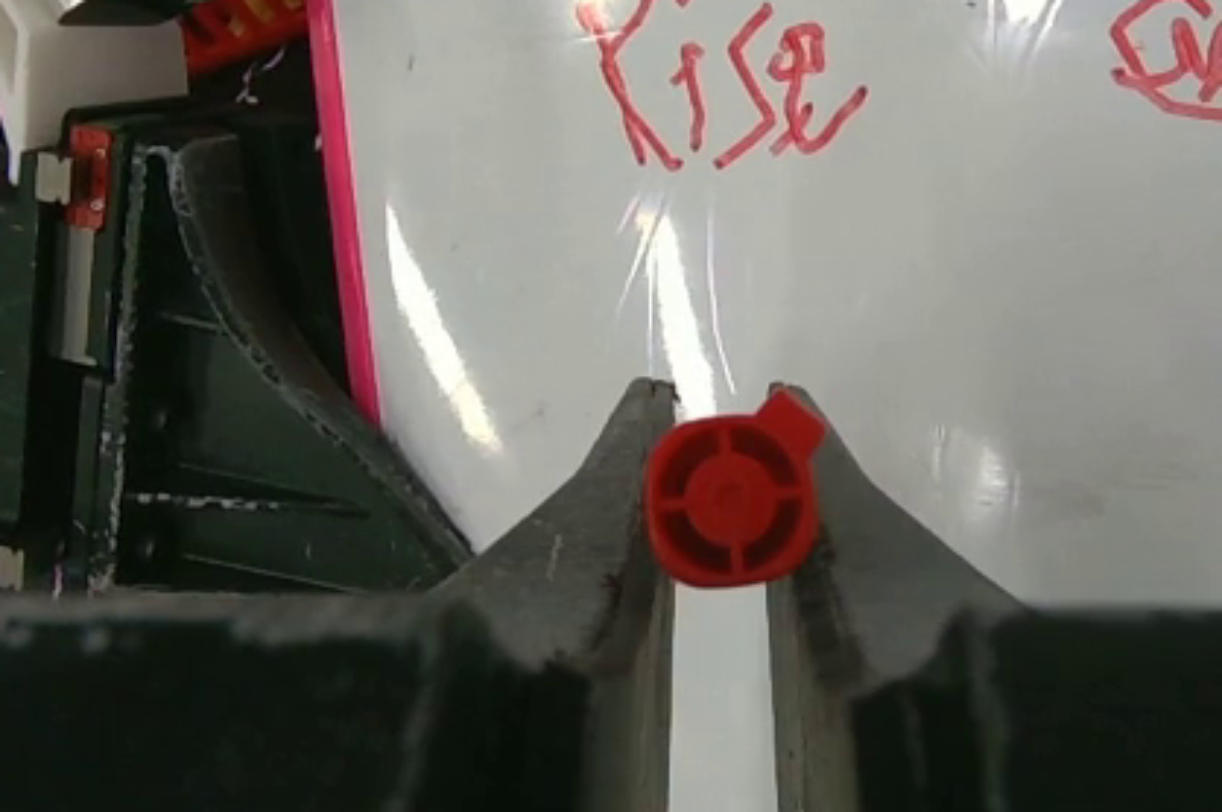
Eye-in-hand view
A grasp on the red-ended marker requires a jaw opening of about 1.3 cm.
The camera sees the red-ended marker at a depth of 9.2 cm.
